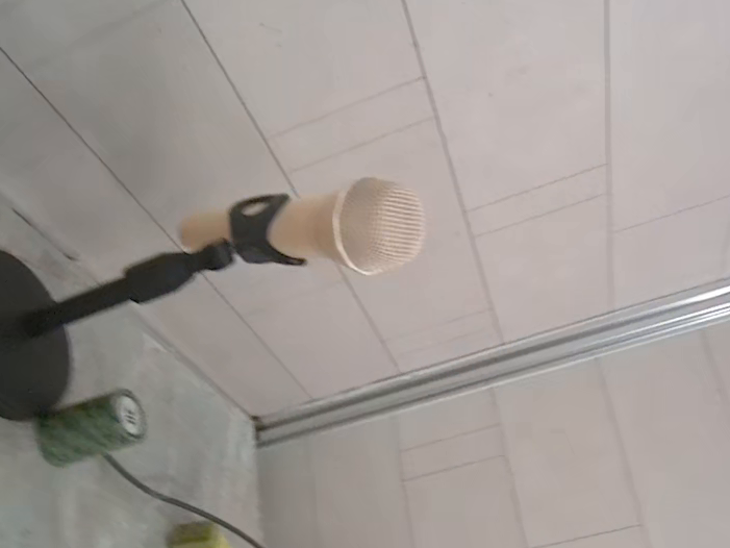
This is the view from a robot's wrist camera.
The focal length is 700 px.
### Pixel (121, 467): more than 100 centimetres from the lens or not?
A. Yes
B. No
B. No

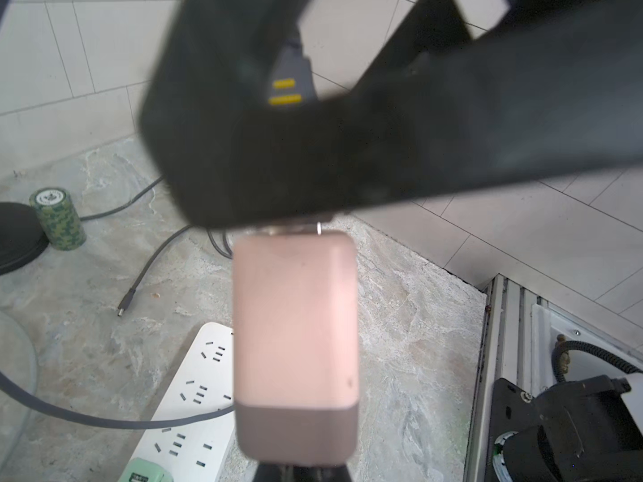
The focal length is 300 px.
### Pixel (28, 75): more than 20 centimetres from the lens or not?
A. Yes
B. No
A. Yes

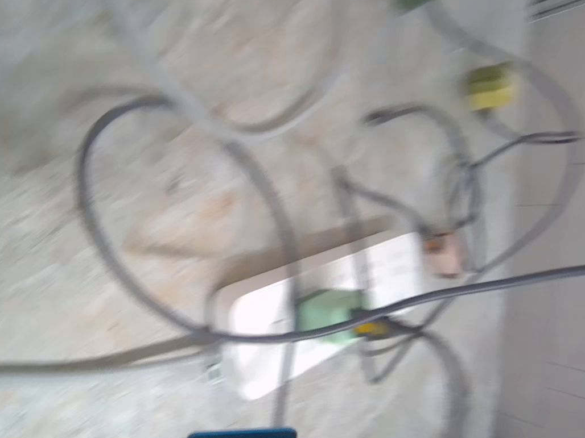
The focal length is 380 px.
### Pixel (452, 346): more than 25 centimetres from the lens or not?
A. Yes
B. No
A. Yes

